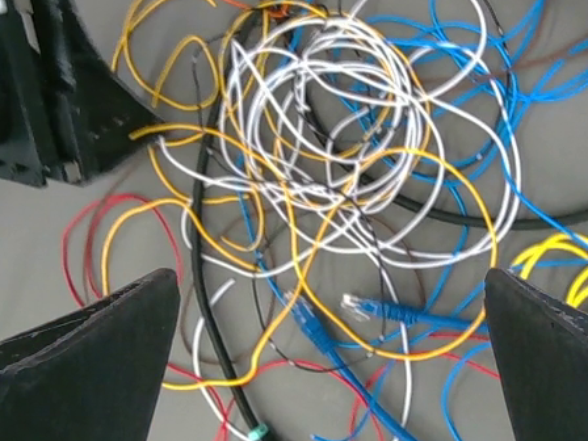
Looking through the camera, the spot at pixel column 407, row 351 is about 11.4 inches away.
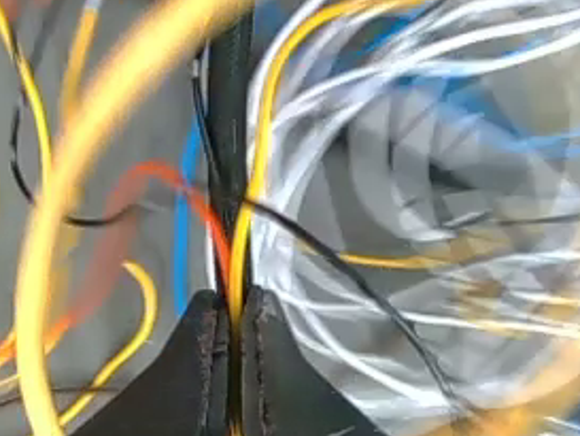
Looking through the camera, the spot at pixel column 538, row 20 is about 8.4 inches away.
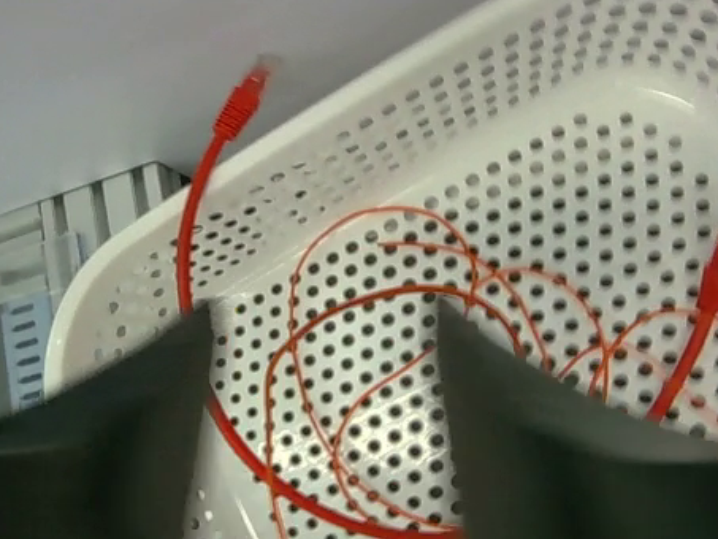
Looking through the camera, the spot at pixel column 514, row 346 is about 12.1 inches away.
